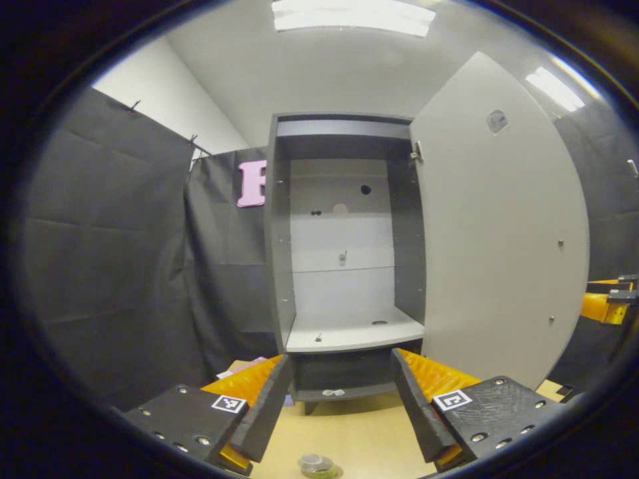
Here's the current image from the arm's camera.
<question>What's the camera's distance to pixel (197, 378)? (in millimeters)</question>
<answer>Depth: 826 mm.</answer>
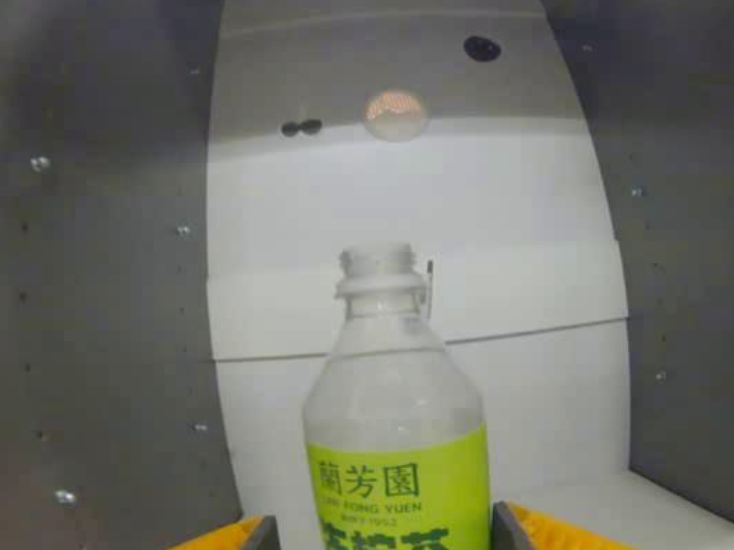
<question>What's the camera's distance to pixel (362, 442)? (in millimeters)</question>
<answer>Depth: 121 mm.</answer>
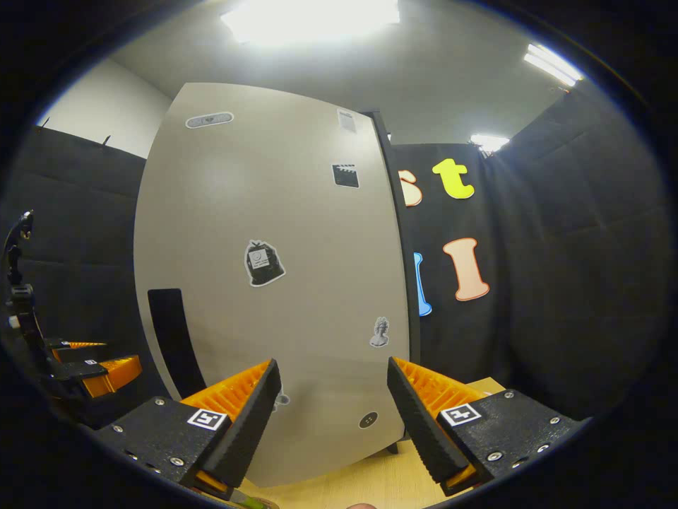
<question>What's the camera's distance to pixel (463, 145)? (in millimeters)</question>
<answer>Depth: 1054 mm.</answer>
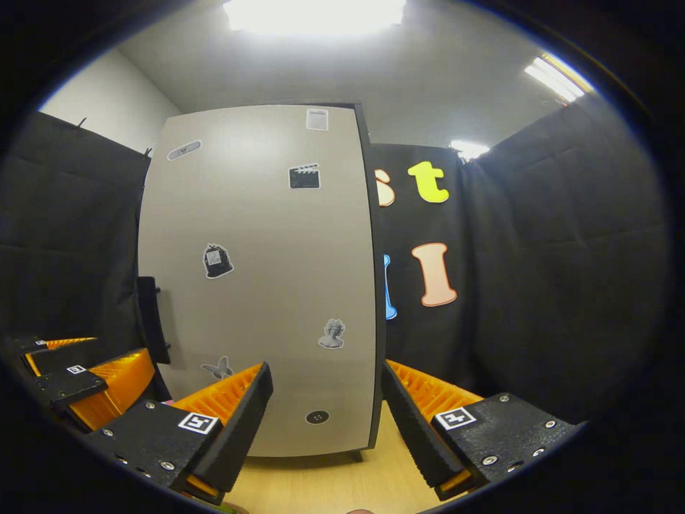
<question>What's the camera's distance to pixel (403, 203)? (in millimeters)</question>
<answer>Depth: 1028 mm.</answer>
